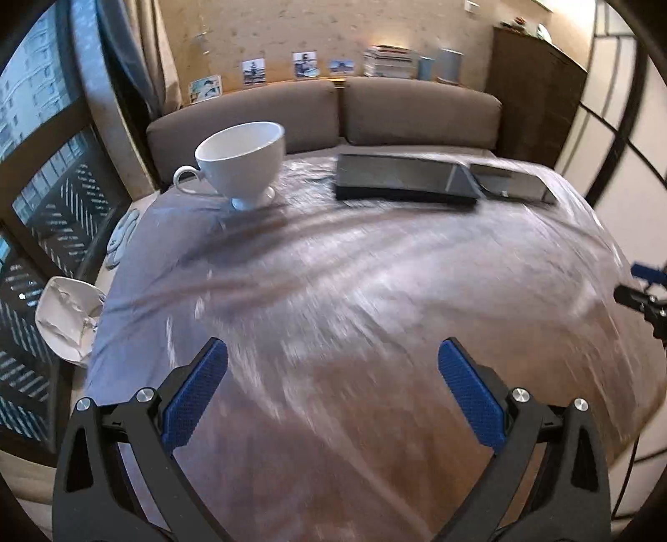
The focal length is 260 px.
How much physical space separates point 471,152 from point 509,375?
1427 millimetres

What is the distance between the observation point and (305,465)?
4.52 inches

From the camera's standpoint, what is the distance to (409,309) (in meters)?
0.17

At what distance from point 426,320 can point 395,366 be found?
0.04m

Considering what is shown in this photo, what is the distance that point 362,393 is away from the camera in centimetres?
14.1

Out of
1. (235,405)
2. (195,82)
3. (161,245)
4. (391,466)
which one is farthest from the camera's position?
(195,82)

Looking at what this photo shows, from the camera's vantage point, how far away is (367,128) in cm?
109.1

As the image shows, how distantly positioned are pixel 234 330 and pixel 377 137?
122.7 cm

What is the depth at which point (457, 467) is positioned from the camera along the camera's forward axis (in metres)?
0.11

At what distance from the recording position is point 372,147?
115.1cm

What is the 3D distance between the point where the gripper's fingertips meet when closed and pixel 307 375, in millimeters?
37

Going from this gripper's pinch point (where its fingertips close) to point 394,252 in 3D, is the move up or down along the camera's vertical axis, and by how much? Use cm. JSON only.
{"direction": "up", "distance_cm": 5.0}

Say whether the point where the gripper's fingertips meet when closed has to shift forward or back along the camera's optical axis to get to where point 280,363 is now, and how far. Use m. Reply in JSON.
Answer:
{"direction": "forward", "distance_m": 0.023}

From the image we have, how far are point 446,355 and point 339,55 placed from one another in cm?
147.2

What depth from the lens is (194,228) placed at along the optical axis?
0.23m

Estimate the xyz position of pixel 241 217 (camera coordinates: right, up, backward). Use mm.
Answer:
(-87, 54, -237)

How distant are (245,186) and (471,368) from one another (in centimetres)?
21.1

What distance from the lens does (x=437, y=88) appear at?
0.96 meters

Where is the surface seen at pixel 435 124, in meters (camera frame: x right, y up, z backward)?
(0.541, 0.763, -1.083)

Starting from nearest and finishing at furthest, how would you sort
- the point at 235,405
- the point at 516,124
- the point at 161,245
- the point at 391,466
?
the point at 391,466 → the point at 235,405 → the point at 161,245 → the point at 516,124

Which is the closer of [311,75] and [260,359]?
[260,359]

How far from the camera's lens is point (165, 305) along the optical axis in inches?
7.10

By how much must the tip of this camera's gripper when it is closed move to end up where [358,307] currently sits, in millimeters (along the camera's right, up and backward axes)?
(19, 10, -46)

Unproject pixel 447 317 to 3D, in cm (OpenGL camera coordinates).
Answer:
(8.3, -3.3, -16.8)

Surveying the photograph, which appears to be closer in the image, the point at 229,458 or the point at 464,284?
the point at 229,458

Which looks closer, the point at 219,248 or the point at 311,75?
the point at 219,248

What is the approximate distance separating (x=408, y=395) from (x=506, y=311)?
10.6 centimetres
